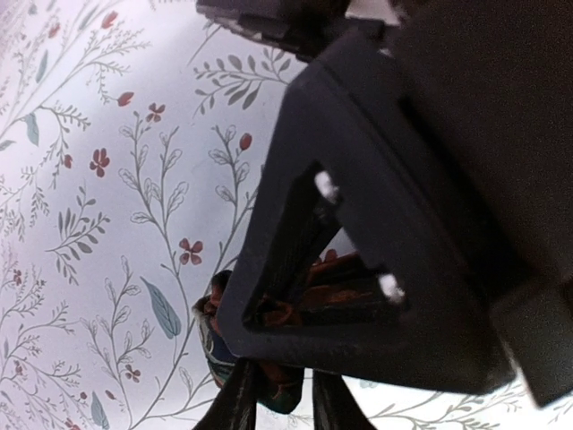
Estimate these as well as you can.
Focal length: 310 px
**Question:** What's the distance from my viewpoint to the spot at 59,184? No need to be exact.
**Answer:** Roughly 16 centimeters

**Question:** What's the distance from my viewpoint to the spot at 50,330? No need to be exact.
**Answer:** Roughly 16 centimeters

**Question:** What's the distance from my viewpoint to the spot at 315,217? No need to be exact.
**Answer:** Roughly 7 centimeters

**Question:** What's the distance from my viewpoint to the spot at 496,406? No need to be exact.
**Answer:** Roughly 11 centimeters

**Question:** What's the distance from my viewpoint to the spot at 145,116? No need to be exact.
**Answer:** Roughly 15 centimeters

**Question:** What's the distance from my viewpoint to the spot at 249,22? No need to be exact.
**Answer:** Roughly 8 centimeters

